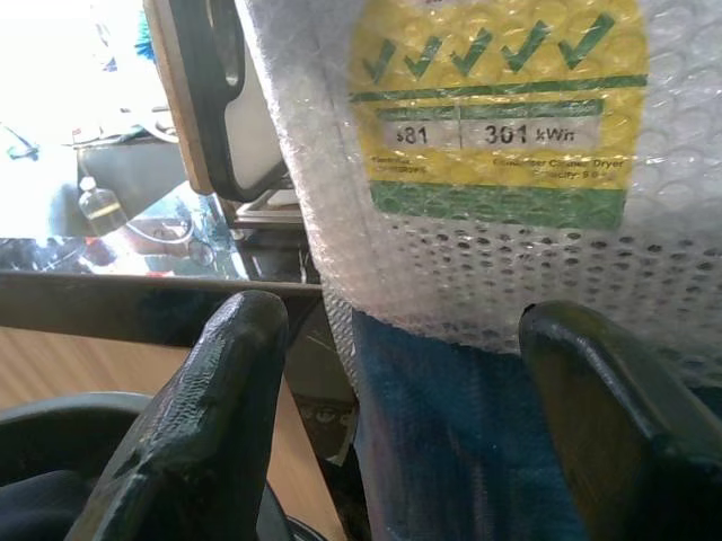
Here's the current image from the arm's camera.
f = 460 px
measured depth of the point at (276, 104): 6.9 in
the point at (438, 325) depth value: 8.3 in
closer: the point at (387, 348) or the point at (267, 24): the point at (267, 24)
